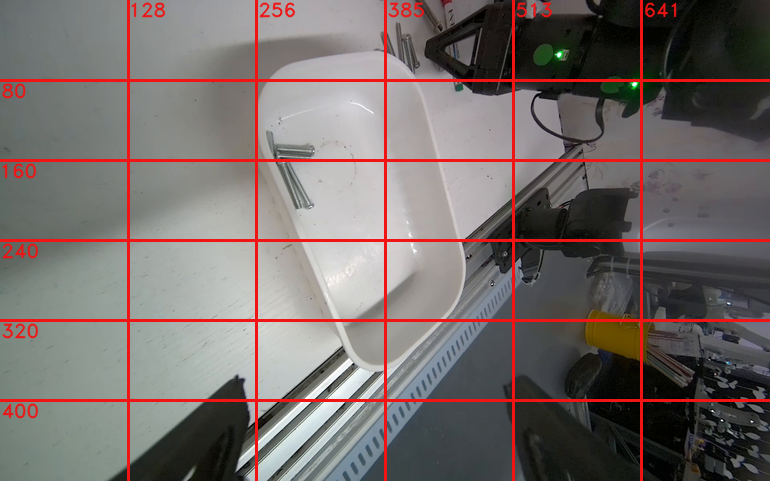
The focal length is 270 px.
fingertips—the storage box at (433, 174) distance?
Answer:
22.5 centimetres
